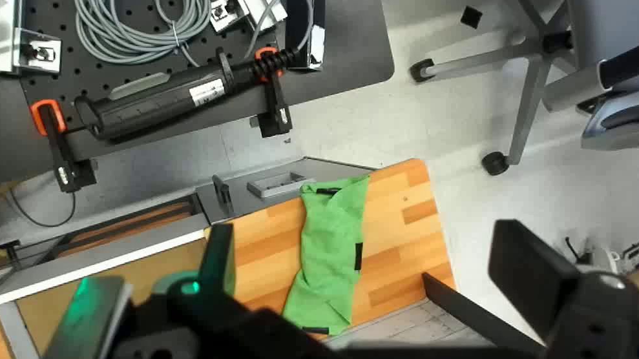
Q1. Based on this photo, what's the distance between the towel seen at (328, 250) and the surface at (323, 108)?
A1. Somewhere around 721 millimetres.

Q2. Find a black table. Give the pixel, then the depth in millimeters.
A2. (318, 89), 667 millimetres

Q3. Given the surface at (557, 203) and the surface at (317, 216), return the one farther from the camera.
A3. The surface at (557, 203) is further.

